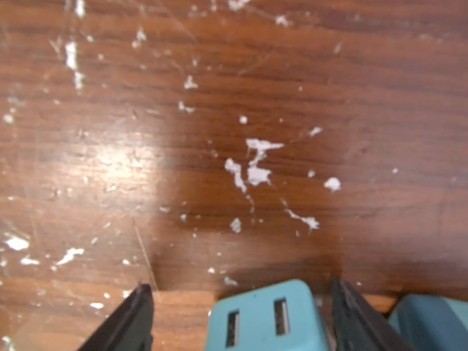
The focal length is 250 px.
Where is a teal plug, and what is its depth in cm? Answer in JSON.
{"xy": [266, 330], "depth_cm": 8.5}
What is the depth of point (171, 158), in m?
0.080
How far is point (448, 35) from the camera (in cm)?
6.3
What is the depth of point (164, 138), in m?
0.077
